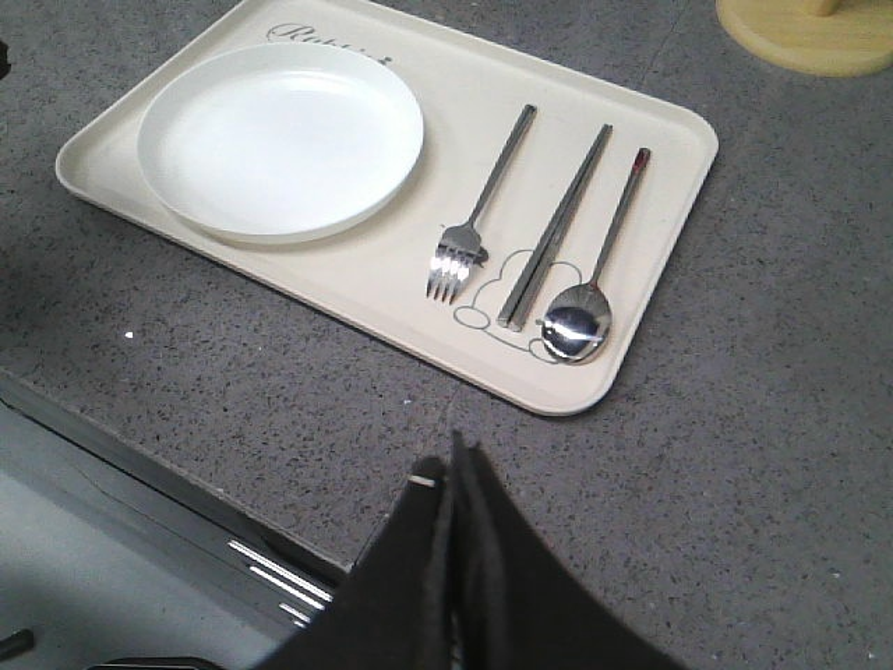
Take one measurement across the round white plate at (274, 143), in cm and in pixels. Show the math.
Physical size ≈ 18.1 cm
Edges: (138, 143), (420, 143)
Apparent size = 420 - 138 = 282 px
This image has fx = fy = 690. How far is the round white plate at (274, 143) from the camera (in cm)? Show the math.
Depth = focal length * physical size / apparent size = 690 * 18.1 / 282 = 44.3 cm
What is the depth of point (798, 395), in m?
0.37
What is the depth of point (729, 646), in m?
0.30
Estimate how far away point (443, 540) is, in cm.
8.6
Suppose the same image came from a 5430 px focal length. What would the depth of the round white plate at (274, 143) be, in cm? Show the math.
Depth = focal length * physical size / apparent size = 5430 * 18.1 / 282 = 348.5 cm
